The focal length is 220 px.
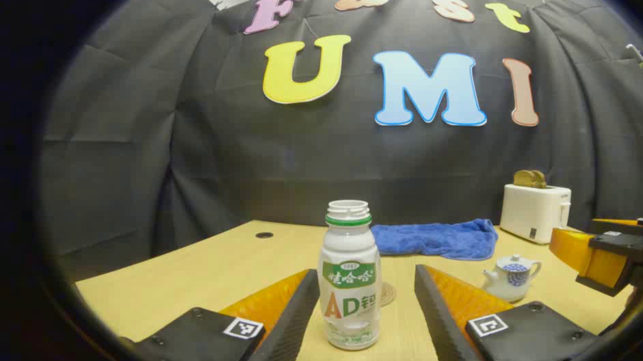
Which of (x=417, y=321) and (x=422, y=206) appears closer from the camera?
(x=417, y=321)

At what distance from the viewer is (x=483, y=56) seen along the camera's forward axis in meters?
0.524

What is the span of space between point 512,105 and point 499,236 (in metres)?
0.547

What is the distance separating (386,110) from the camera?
60.6 cm

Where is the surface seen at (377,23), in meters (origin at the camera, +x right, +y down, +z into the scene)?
(0.179, -0.678, 0.597)

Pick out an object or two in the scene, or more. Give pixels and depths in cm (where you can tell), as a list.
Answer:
- round woven coaster [388,293]: 30.7 cm
- white uncapped water bottle [349,275]
- teapot [513,275]: 18.0 cm

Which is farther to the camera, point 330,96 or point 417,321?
point 330,96

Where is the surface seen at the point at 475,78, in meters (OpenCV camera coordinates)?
(0.525, -0.413, 0.539)

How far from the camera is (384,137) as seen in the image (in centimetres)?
63.0

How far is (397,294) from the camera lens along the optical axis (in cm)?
30.0

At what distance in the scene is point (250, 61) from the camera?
71.1 cm

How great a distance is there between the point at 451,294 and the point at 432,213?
23.78 inches

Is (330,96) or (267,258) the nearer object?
(267,258)

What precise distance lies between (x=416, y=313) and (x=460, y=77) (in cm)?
77.4

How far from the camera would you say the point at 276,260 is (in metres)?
0.462

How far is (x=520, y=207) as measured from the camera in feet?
1.428

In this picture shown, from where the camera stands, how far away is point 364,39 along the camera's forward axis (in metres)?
0.616

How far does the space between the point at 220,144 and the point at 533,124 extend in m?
1.199
